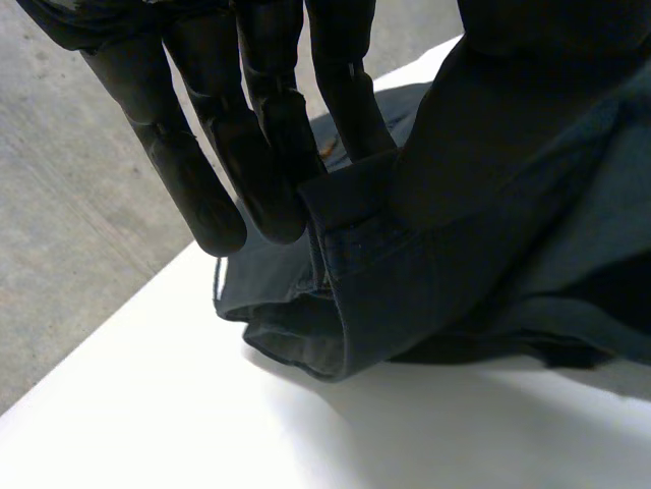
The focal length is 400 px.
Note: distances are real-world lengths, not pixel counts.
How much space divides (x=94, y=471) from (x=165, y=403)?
0.068m

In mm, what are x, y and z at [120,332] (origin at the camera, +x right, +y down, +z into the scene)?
(-278, 114, 535)

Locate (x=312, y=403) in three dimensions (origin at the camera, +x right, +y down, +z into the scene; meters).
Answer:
(-0.008, 0.090, 0.229)

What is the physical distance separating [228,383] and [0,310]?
1.610 feet

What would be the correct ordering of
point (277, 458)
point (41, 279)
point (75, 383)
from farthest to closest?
point (41, 279)
point (75, 383)
point (277, 458)

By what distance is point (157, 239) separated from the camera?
68.8 centimetres

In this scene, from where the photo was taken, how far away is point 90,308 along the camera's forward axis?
632mm

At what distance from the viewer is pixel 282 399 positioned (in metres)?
0.241

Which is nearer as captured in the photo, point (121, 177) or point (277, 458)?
point (277, 458)

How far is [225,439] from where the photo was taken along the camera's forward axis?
9.40 inches

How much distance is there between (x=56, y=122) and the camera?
0.598 m

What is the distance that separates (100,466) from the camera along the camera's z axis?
0.298 meters

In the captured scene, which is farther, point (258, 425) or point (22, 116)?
point (22, 116)

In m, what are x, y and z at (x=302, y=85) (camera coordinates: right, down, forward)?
(-0.050, -0.345, 0.843)

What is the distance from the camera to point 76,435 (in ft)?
1.188

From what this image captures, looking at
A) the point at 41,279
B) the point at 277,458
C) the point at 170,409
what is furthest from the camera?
the point at 41,279

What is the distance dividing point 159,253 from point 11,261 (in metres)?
0.204

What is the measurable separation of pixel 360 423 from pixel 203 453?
103 mm

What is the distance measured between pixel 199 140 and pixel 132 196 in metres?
0.155

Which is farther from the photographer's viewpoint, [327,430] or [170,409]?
[170,409]

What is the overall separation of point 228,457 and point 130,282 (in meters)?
0.520

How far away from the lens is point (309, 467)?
7.77 inches

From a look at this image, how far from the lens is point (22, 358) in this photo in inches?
23.00
